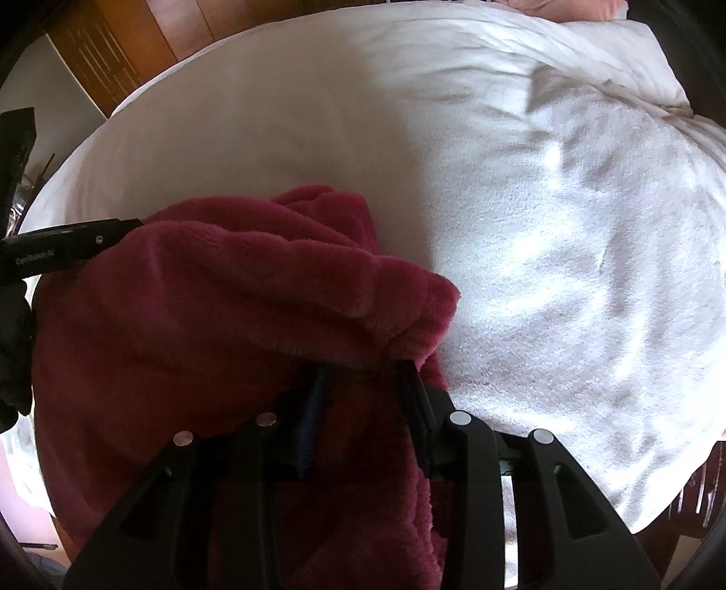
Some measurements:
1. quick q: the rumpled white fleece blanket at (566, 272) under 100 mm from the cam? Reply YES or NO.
NO
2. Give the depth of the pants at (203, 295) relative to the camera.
99 mm
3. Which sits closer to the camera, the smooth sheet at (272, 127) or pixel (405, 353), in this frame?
pixel (405, 353)
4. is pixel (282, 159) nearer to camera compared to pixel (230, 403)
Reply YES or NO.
NO
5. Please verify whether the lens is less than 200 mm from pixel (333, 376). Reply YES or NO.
YES
